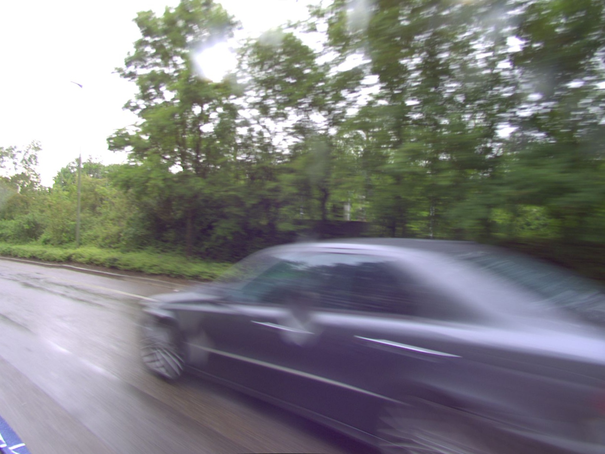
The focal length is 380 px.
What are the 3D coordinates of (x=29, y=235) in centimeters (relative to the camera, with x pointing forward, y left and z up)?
(2252, 1683, -53)

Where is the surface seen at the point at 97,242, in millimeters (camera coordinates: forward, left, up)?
(17306, 9645, -699)

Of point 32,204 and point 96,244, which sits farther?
point 32,204

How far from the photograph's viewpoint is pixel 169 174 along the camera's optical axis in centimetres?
976

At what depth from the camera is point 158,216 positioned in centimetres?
1388

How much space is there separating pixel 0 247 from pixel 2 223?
15.5 ft

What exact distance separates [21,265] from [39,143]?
1830 centimetres

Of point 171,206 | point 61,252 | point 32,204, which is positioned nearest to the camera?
point 171,206

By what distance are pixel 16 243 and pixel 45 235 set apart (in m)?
4.45

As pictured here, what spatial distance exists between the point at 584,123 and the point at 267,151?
6.87 m

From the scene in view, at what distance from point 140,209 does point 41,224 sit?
740 cm

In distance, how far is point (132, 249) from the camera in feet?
47.8

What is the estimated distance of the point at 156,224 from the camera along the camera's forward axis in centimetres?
1498

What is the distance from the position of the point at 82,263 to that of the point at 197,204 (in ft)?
21.1

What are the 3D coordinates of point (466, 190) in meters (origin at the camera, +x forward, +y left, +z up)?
(6.90, -2.93, 0.64)

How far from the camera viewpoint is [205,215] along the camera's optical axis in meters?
13.1

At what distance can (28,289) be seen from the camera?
9.74 m

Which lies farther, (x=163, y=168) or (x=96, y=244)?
(x=96, y=244)

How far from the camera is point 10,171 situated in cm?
3237

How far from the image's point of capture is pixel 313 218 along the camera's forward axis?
11168 mm

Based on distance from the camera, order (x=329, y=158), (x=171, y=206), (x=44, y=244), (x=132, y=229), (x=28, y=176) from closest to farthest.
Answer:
(x=329, y=158), (x=171, y=206), (x=132, y=229), (x=44, y=244), (x=28, y=176)

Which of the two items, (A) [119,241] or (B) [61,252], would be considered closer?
(A) [119,241]

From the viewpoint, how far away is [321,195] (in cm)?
1112
